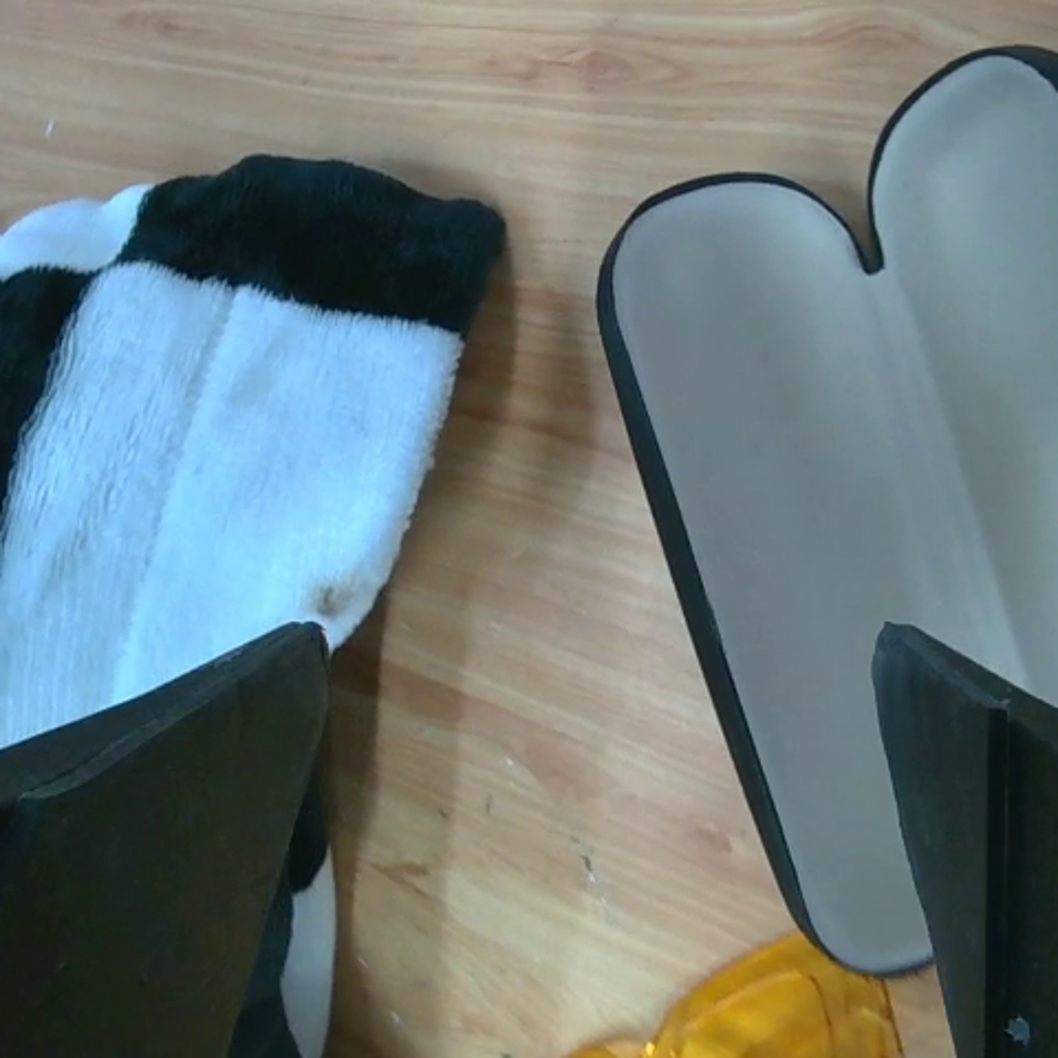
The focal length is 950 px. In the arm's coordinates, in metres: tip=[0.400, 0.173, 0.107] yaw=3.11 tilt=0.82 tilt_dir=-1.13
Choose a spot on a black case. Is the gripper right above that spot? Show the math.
Black case: pixel (944, 441)
Going straight down, the gripper lands at: (768, 556)
Error right in the image ≈ 0.039 m
Error up in the image ≈ 0.028 m
Image right, in the arm's axes = (cos(yaw), sin(yaw)) = (cos(3.11), sin(3.11)) = (-1.000, 0.032)
Image up, in the arm's axes = (-sin(yaw), cos(yaw)) = (-0.032, -1.000)
Move = error right * image right + error up * image up = 0.039 * (-1.000, 0.032) + 0.028 * (-0.032, -1.000) = (-0.040, -0.027) m
Target = tip + move = (0.400, 0.173) + (-0.040, -0.027) = (0.360, 0.146) m
Length of the move = sqrt((-0.040)^2 + (-0.027)^2) = 0.048 m
Lined up (within 0.02 m)? 0.048 >= 0.02, so no
